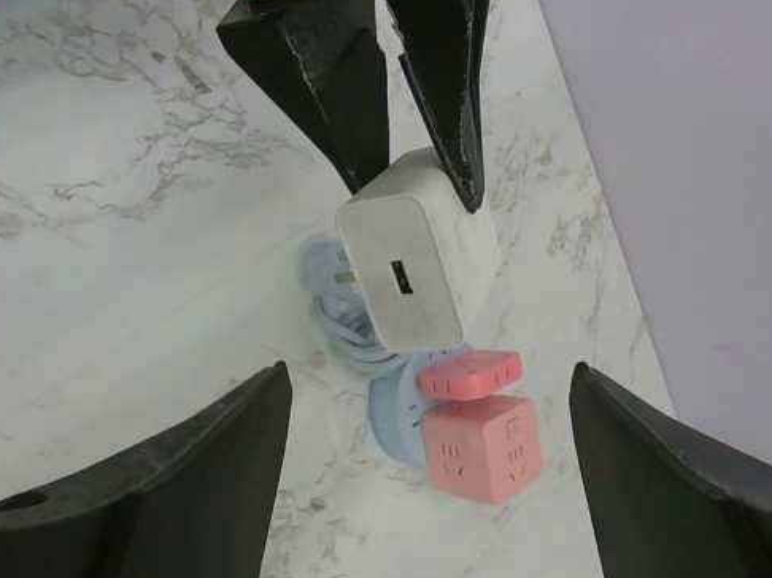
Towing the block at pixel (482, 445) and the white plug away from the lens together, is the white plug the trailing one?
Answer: yes
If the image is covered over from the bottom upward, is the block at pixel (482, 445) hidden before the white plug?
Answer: yes
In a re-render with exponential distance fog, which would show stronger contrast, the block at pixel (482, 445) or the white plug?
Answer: the white plug
